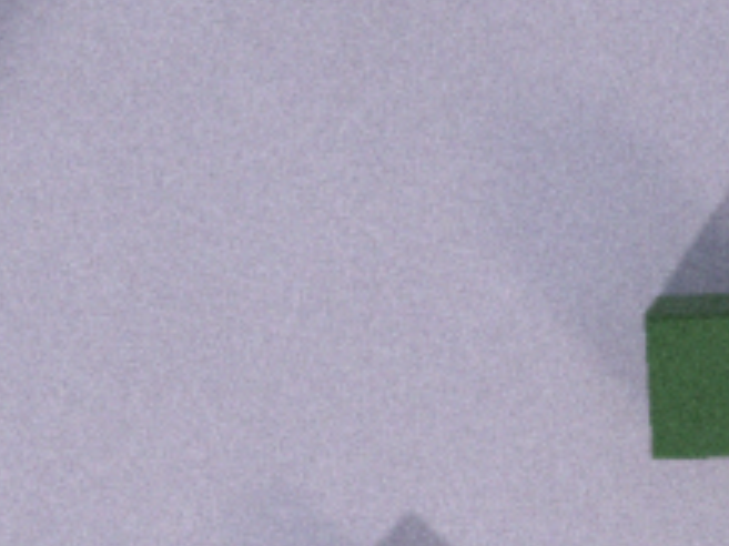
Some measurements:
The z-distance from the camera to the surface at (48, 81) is thirty-six centimetres.
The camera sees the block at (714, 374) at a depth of thirty-one centimetres.
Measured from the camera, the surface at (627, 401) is thirty-four centimetres away.
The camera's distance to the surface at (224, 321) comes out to thirty-six centimetres.
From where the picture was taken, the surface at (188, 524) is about thirty-seven centimetres away.
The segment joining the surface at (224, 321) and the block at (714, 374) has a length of eleven centimetres.
